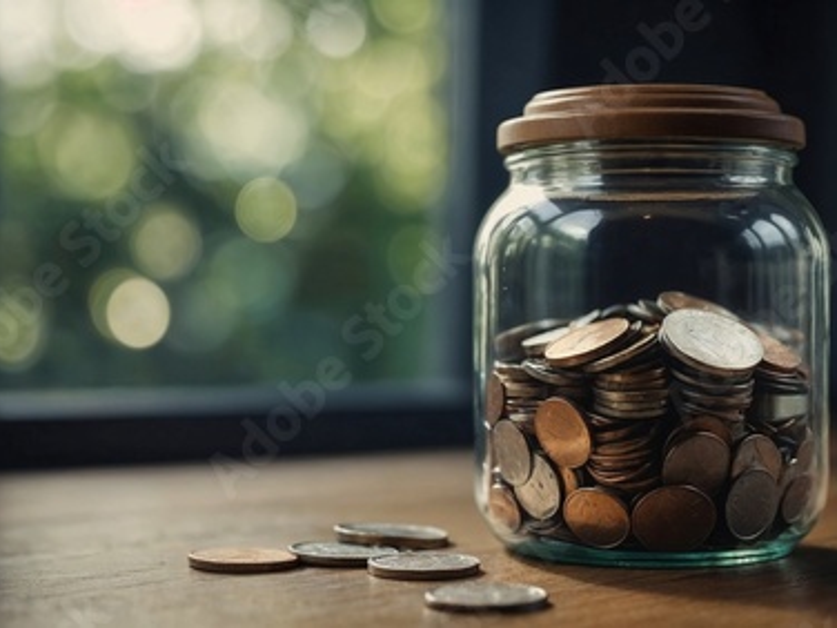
Camera-to-jar lid at pixel [651, 116] range? Round it. 47 centimeters
What depth would a depth sensor at the camera report for the point at [548, 370]? Round it. 48 centimeters
Looking at this photo, what's the depth of the pile of coin inside jar at pixel [648, 428]? Round it. 47 centimeters
The glass jar neck is how far from the camera? Round it. 49 centimeters
What's the camera depth reading for the coin on table at pixel [486, 595]? Round it. 44 centimeters
Depth of the gold coin at pixel [241, 560] from the viewer? Round it. 48 centimeters
Work out how far the glass jar at pixel [653, 330] is from the camera's viewpoint. Round it. 47 centimeters
